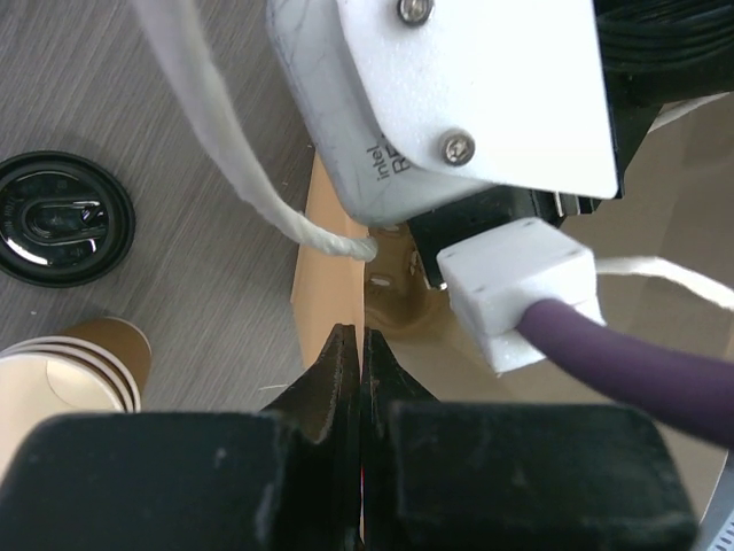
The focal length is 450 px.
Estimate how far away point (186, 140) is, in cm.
33.0
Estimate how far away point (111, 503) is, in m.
0.030
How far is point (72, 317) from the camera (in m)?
0.336
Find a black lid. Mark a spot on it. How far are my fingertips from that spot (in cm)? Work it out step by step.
Where the fingertips would meet: pixel (357, 333), depth ~ 14.9 cm
Black lid: pixel (67, 215), depth ~ 28.5 cm
Forward = object depth - fingertip depth = 28.5 - 14.9 = 13.6 cm
Right of the fingertips ~ -18.9 cm
Down from the fingertips ~ -5.8 cm
Distance = sqrt(forward**2 + right**2 + down**2) = sqrt(13.6**2 + (-18.9)**2 + (-5.8)**2) = 24.0 cm
